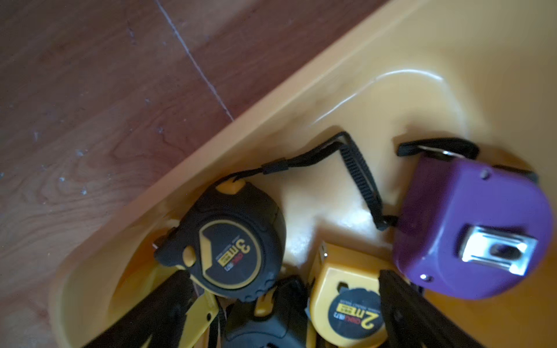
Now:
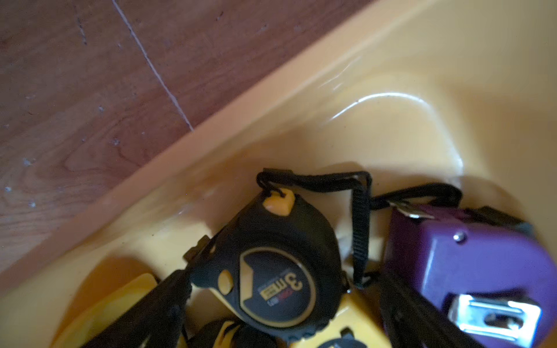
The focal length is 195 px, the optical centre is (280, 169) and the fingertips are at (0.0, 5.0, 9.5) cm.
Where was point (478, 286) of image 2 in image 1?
[490, 219]
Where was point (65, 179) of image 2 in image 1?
[114, 167]
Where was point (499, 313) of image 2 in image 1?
[503, 243]
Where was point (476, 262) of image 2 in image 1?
[493, 198]
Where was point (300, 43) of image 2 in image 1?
[323, 33]
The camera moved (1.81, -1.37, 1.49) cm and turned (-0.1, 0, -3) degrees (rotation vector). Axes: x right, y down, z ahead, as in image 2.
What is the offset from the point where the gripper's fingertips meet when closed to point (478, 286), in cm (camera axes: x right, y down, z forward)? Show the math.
In image 1: (490, 219)
Lens distortion: small, but non-square pixels can throw off triangulation
Estimated depth: about 7.8 cm
Right of the camera: about 7.9 cm
Down from the camera: about 4.4 cm
Offset = (right, down, depth) - fingertips = (7.9, 4.4, 7.8) - (0.0, 5.0, 9.5) = (7.9, -0.6, -1.7) cm
Is that point where the fingertips would close? no
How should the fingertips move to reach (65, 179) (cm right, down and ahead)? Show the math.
In image 1: (114, 167)
Lens distortion: small
Corrected for the turn = (114, 167) rotated by (0.1, 0, 3) degrees = (114, 158)
Shift in x = 114 - 65 = 49 px
Pixels from centre = 114 - 280 = -166 px
Depth = (focal length * move right - pixels from centre * move ahead) / shift = (195 * 1.81 - (-166) * 1.49) / 49 = (352.95 - (-247.34)) / 49 = 600.29 / 49 = 12.3 cm
Right of the camera = (x - centre x) * depth / focal length = (65 - 280) * 12.3 / 195 = -13.6 cm
Down from the camera = (y - centre y) * depth / focal length = (179 - 169) * 12.3 / 195 = 0.6 cm
Offset = (right, down, depth) - fingertips = (-13.6, 0.6, 12.3) - (0.0, 5.0, 9.5) = (-13.6, -4.4, 2.8) cm
Is that point where the fingertips would close? no
